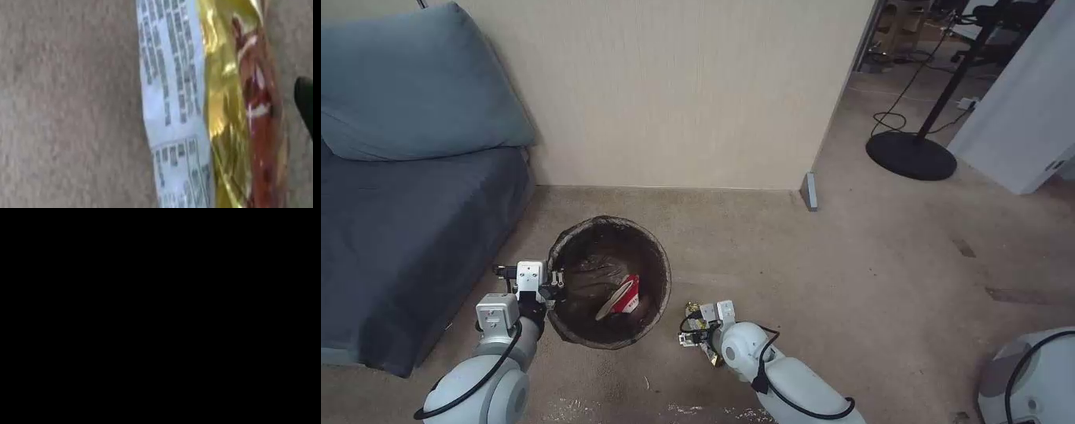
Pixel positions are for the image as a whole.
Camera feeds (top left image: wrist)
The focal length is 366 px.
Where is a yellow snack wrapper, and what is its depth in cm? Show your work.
Pixel: (210, 63)
Opposite edges: (139, 72), (273, 66)
Apparent size = √((273 - 139)² + (72 - 66)²) = 134 px
Real size ≈ 5.1 cm
Distance from the camera = focal length × real size / apparent size = 366 × 5.1 / 134 = 13.9 cm
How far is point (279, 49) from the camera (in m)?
0.16
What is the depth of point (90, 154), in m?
0.17
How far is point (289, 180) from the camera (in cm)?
15.3
